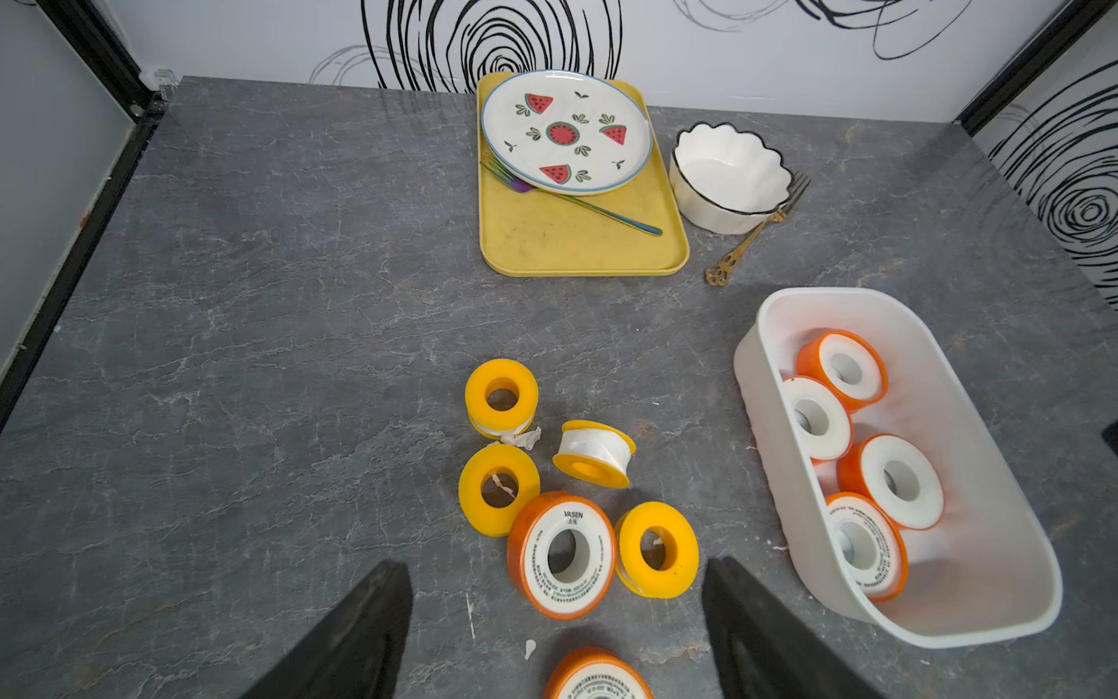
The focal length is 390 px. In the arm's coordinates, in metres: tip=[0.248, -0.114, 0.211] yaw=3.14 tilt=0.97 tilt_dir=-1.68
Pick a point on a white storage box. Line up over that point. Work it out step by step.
White storage box: pixel (984, 593)
Spot straight below the gripper: (517, 576)
Offset right in the image ~ 0.336 m
Offset up in the image ~ -0.013 m
Image right, in the arm's axes = (cos(yaw), sin(yaw)) = (cos(3.14), sin(3.14)) = (-1.000, 0.002)
Image up, in the arm's axes = (-sin(yaw), cos(yaw)) = (-0.002, -1.000)
Move = offset right * image right + offset up * image up = 0.336 * (-1.000, 0.002) + (-0.013) * (-0.002, -1.000) = (-0.336, 0.014) m
New position = tip + move = (0.248, -0.114) + (-0.336, 0.014) = (-0.088, -0.100) m
Distance to move = sqrt((-0.336)**2 + 0.014**2) = 0.336 m
Already lined up (within 0.02 m)? 0.336 >= 0.02, so no
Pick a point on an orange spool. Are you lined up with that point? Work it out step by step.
Orange spool: pixel (565, 593)
Spot straight below the gripper: (517, 576)
Offset right in the image ~ 0.032 m
Offset up in the image ~ -0.010 m
Image right, in the arm's axes = (cos(yaw), sin(yaw)) = (cos(3.14), sin(3.14)) = (-1.000, 0.002)
Image up, in the arm's axes = (-sin(yaw), cos(yaw)) = (-0.002, -1.000)
Move = offset right * image right + offset up * image up = 0.032 * (-1.000, 0.002) + (-0.010) * (-0.002, -1.000) = (-0.032, 0.010) m
New position = tip + move = (0.248, -0.114) + (-0.032, 0.010) = (0.216, -0.104) m
Distance to move = sqrt((-0.032)**2 + 0.010**2) = 0.034 m
Lined up (within 0.02 m)? 0.034 >= 0.02, so no
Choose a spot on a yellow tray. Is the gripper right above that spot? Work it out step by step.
Yellow tray: pixel (541, 236)
Spot straight below the gripper: (517, 576)
Offset right in the image ~ 0.017 m
Offset up in the image ~ 0.296 m
Image right, in the arm's axes = (cos(yaw), sin(yaw)) = (cos(3.14), sin(3.14)) = (-1.000, 0.002)
Image up, in the arm's axes = (-sin(yaw), cos(yaw)) = (-0.002, -1.000)
Move = offset right * image right + offset up * image up = 0.017 * (-1.000, 0.002) + 0.296 * (-0.002, -1.000) = (-0.018, -0.296) m
New position = tip + move = (0.248, -0.114) + (-0.018, -0.296) = (0.230, -0.410) m
Distance to move = sqrt((-0.018)**2 + (-0.296)**2) = 0.297 m
Lined up (within 0.02 m)? 0.297 >= 0.02, so no
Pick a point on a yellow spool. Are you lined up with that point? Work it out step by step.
Yellow spool: pixel (658, 518)
Spot straight below the gripper: (517, 576)
Offset right in the image ~ 0.102 m
Offset up in the image ~ 0.034 m
Image right, in the arm's axes = (cos(yaw), sin(yaw)) = (cos(3.14), sin(3.14)) = (-1.000, 0.002)
Image up, in the arm's axes = (-sin(yaw), cos(yaw)) = (-0.002, -1.000)
Move = offset right * image right + offset up * image up = 0.102 * (-1.000, 0.002) + 0.034 * (-0.002, -1.000) = (-0.102, -0.034) m
New position = tip + move = (0.248, -0.114) + (-0.102, -0.034) = (0.146, -0.148) m
Distance to move = sqrt((-0.102)**2 + (-0.034)**2) = 0.108 m
Lined up (within 0.02 m)? 0.108 >= 0.02, so no
